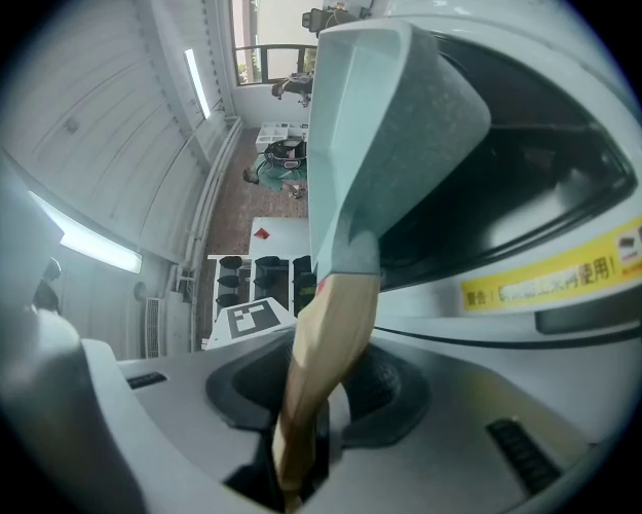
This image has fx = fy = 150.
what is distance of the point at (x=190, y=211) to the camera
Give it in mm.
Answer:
The depth is 2230 mm.
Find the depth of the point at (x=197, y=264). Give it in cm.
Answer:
Roughly 203.5 cm.
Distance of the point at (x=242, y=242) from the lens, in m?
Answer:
Close to 2.465 m.
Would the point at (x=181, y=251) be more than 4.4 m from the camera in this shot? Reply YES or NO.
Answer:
NO.
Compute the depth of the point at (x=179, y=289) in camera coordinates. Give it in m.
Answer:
1.705 m or so.
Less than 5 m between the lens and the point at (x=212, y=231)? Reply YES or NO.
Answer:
YES.
